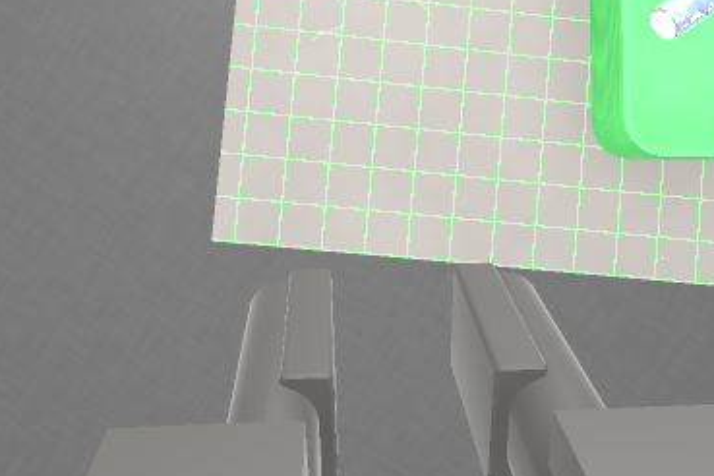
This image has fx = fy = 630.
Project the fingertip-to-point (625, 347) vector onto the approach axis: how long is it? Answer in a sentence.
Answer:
In the pointing direction, the distance still to close between the jaws and point (625, 347) is 17.4 centimeters.
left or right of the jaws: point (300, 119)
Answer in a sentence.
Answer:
For alignment with point (300, 119), the direction of travel is left.
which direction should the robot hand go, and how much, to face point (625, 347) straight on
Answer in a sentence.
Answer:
You point straight at point (625, 347) after moving 14.3 centimeters right and 13.3 centimeters down.
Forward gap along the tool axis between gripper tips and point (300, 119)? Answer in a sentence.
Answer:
The forward distance from the fingertips along the approach axis to point (300, 119) is 20.8 centimeters.
